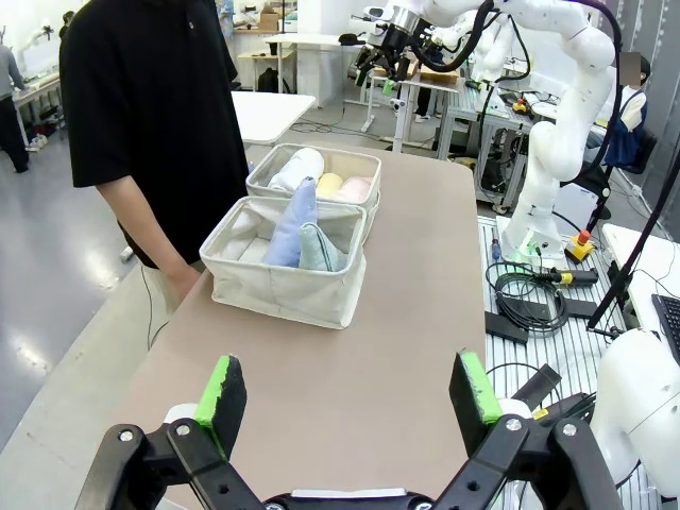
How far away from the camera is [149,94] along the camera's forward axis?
2.066ft

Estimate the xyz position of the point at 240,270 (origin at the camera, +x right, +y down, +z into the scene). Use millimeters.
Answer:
(-171, 19, 655)

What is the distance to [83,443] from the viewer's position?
1.216 metres

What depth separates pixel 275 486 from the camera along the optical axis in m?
0.476

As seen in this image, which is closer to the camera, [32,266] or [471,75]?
[32,266]

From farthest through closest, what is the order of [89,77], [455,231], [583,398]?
[455,231] > [583,398] > [89,77]

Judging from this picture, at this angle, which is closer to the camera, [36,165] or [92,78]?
[92,78]

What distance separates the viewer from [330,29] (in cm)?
346.2

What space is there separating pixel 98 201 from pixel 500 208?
10.074 ft

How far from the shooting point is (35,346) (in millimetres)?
1564

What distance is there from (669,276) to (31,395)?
271.4 cm

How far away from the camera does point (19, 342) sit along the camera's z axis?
1564mm

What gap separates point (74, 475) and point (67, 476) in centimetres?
3.9

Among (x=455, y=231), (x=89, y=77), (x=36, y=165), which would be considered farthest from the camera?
(x=36, y=165)

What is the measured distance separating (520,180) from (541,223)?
173.4 centimetres

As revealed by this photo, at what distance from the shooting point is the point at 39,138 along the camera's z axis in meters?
3.411

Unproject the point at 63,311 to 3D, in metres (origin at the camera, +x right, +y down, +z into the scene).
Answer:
(-1.544, 0.292, 1.756)

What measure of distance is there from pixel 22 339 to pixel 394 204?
2.065 meters

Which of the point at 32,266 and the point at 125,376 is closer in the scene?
the point at 125,376

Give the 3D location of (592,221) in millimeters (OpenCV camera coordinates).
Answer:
(1780, -268, 2293)

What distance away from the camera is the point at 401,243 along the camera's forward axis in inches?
35.35

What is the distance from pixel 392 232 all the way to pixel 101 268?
1918mm

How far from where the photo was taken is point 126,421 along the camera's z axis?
1.712ft
